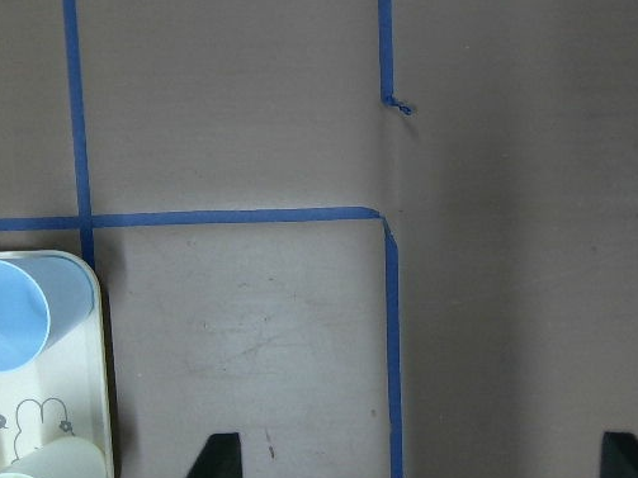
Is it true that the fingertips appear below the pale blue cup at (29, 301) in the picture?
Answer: yes
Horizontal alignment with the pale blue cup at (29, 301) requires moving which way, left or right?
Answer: left
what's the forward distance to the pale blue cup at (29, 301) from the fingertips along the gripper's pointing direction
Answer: 300 millimetres
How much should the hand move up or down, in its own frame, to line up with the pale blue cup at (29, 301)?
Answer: down by 31 millimetres
